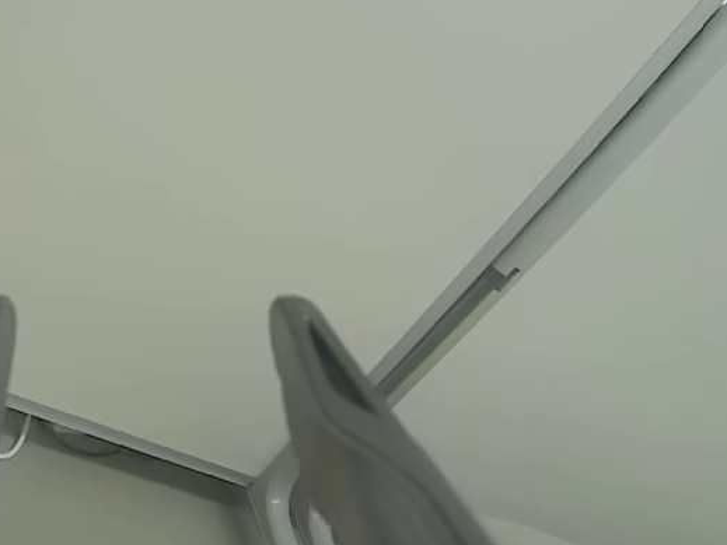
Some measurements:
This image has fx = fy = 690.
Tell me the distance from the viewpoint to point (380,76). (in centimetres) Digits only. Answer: 70.7
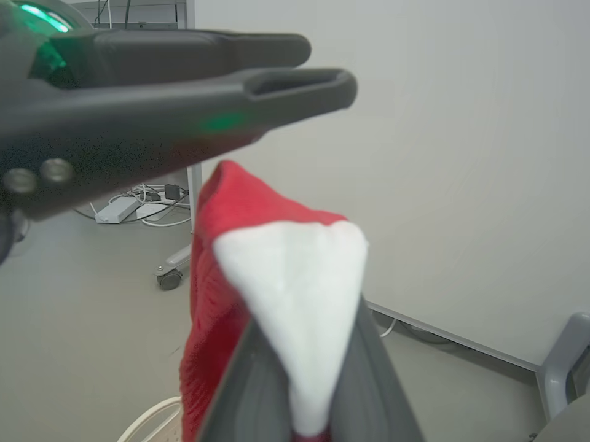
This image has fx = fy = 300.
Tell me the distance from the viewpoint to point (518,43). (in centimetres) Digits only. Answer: 43.9
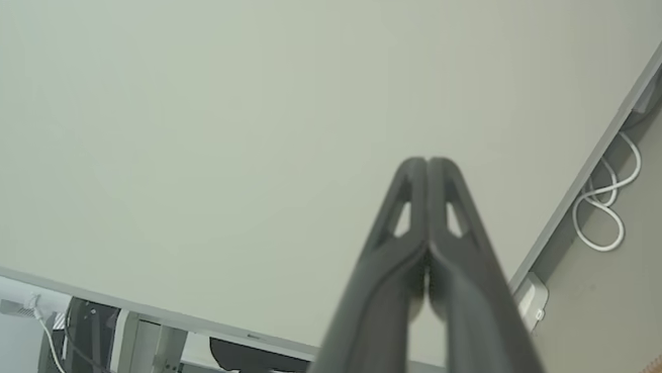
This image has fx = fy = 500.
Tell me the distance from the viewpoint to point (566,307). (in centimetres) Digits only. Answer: 84.8
